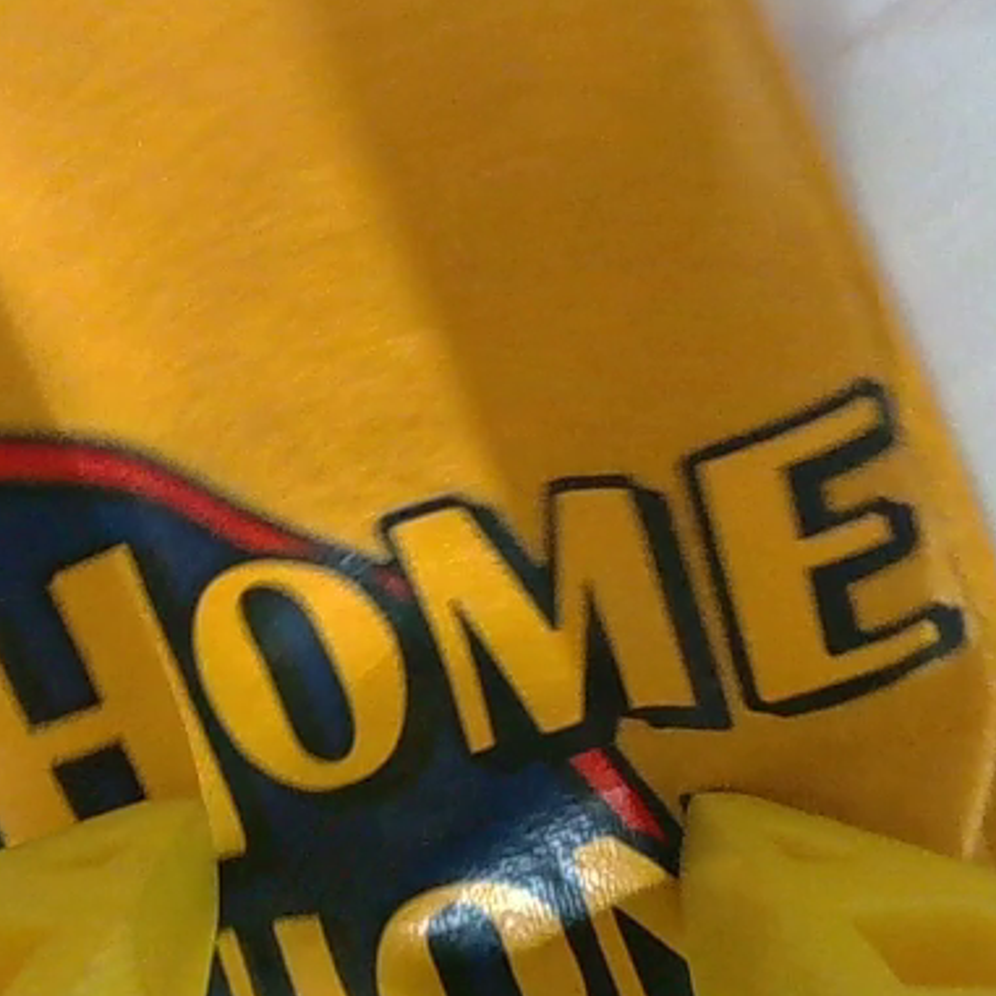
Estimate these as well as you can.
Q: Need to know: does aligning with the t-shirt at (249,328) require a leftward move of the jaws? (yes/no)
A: yes
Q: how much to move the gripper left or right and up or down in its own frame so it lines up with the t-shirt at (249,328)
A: Move 1.6 cm to the left and 4.5 cm up.
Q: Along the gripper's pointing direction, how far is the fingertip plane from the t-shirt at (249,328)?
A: Estimated 1.4 cm.
